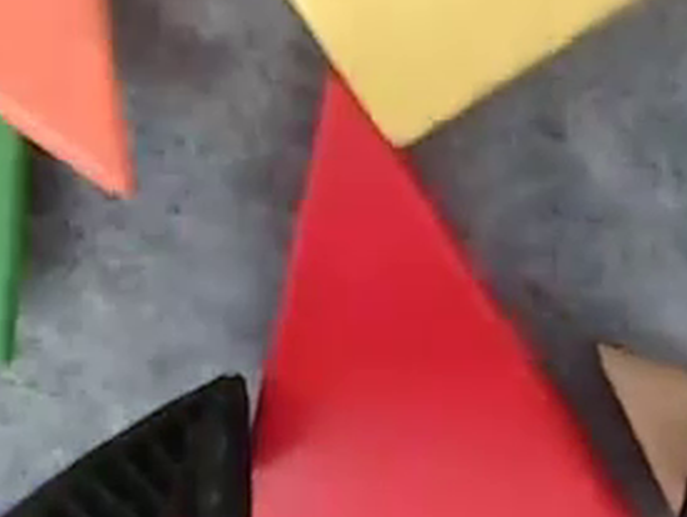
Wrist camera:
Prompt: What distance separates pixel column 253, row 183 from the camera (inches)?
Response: It's 4.6 inches away.

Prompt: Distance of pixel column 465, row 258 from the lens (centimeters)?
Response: It's roughly 11.7 centimeters from the lens.

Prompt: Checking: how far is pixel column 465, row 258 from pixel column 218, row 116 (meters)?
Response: Best guess: 0.029 meters.

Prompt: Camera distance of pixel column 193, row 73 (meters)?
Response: Somewhere near 0.111 meters.

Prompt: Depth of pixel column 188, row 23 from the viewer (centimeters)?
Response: It's 11.0 centimeters away.

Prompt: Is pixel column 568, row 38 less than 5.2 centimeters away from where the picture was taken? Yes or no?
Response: No

